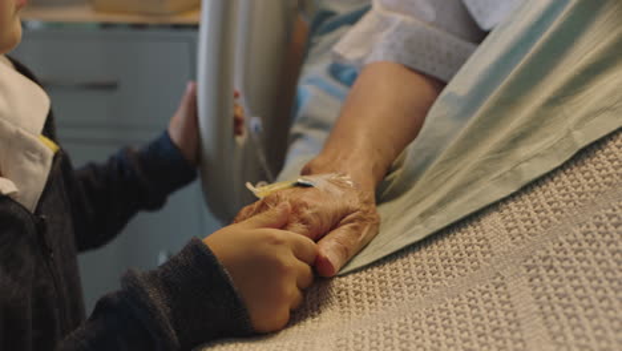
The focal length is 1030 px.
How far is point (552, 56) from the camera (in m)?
0.721
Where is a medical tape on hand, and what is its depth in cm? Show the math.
Pixel: (305, 182)
Opposite edges: (247, 188), (352, 181)
Span in the image = √((352 − 247)² + (188 − 181)²) = 105 px
Physical span ≈ 7.5 cm
Distance from the camera = focal length × physical span / span in the image = 1030 × 7.5 / 105 = 73.6 cm
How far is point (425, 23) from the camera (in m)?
0.914
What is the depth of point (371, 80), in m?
0.882
